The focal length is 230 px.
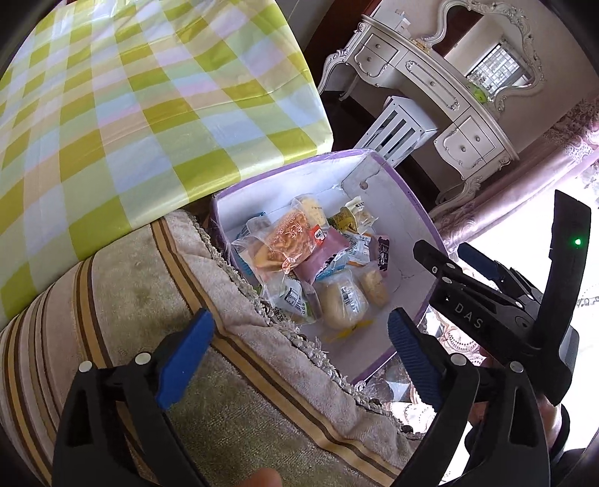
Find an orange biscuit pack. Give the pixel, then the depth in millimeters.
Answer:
[290, 240], 267 millimeters

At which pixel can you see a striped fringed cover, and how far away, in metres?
[149,281], 0.111 metres

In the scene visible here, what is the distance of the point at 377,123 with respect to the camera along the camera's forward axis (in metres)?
1.021

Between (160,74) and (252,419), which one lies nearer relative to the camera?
(252,419)

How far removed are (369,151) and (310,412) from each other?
1.265 ft

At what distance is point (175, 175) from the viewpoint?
17.7cm

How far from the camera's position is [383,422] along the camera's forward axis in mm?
99

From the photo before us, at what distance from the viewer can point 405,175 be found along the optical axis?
1547mm

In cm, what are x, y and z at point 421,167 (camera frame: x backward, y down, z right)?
(-154.2, -64.0, 94.5)

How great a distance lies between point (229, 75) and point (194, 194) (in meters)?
0.219

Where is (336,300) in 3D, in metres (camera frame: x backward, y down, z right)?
(-0.305, 0.069, 0.049)

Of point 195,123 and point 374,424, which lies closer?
point 374,424

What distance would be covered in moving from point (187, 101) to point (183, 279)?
0.229 metres

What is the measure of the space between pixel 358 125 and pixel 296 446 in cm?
189.4

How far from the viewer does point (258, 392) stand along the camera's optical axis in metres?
0.089

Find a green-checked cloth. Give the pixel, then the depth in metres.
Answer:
(130,112), 0.178 metres

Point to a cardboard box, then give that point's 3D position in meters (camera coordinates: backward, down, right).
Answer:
(299, 184), at (-0.342, -0.099, -0.001)

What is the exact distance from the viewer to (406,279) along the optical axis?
0.423 m

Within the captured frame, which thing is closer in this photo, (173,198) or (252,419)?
(252,419)

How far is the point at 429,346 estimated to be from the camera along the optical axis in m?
0.075

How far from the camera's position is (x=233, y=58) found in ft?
0.830
